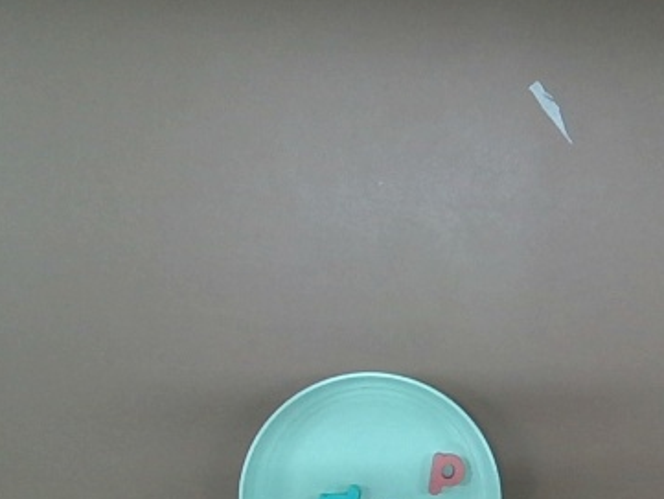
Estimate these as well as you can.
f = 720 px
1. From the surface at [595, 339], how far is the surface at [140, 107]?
~15.6in
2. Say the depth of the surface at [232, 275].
~22.5in
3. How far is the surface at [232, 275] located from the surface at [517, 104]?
~10.2in
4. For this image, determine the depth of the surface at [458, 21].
~22.0in
